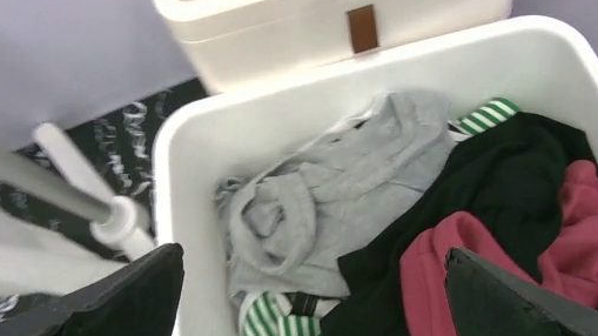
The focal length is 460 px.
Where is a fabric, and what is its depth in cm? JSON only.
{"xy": [313, 210], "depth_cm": 37.5}
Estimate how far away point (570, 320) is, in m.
0.09
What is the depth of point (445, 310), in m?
0.30
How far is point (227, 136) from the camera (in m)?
0.40
